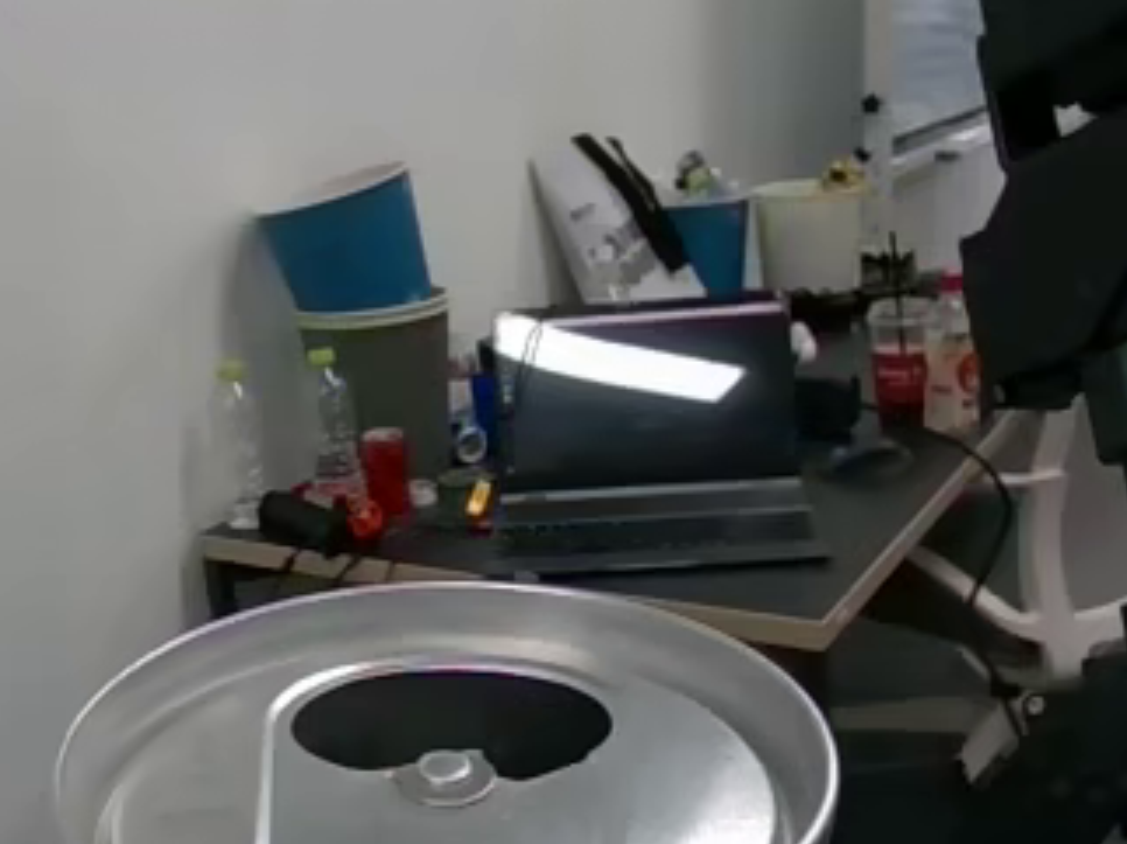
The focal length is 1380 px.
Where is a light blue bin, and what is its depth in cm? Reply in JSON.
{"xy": [355, 239], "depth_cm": 168.4}
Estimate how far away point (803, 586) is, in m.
1.35
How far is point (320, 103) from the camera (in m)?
1.83
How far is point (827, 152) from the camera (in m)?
3.42
